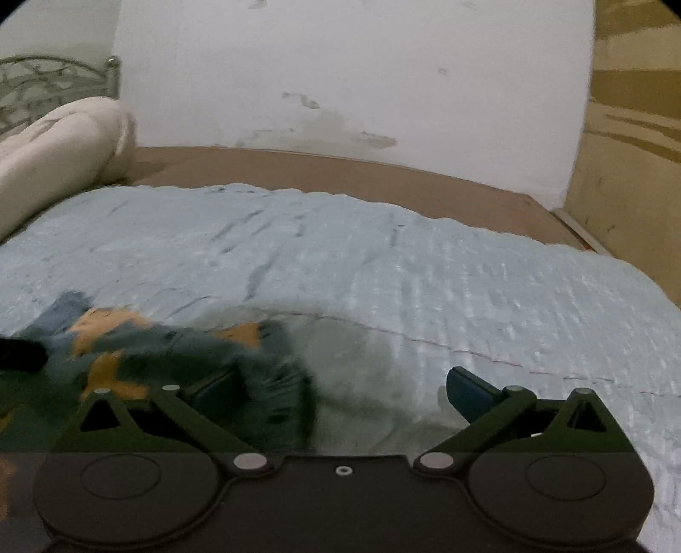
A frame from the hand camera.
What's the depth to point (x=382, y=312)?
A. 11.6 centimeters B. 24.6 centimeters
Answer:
B. 24.6 centimeters
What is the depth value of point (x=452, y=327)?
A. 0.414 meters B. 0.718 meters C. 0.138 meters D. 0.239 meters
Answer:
D. 0.239 meters
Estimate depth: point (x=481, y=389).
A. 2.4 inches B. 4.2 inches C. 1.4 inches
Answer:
B. 4.2 inches
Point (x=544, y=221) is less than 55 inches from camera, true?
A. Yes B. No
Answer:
A. Yes
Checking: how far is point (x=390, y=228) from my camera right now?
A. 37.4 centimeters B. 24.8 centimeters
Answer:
A. 37.4 centimeters
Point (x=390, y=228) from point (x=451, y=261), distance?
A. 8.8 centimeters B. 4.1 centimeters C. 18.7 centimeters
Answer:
A. 8.8 centimeters
